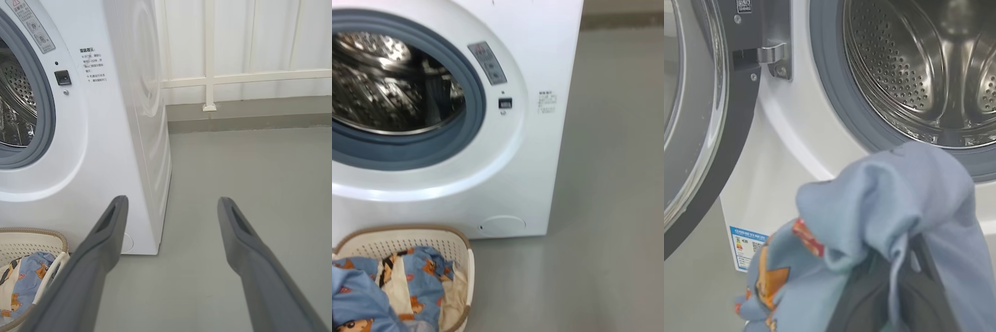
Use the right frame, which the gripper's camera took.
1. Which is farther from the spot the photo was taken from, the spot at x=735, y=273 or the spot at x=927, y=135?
The spot at x=735, y=273.
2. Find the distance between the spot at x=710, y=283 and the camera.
0.614 m.
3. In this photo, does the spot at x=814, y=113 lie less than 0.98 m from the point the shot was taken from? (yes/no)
Yes.
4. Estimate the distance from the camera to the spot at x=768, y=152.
0.446 m.
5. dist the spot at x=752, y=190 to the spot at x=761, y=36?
0.223 m.
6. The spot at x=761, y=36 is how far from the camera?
0.343 m.
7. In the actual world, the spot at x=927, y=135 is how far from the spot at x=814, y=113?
0.151 m.
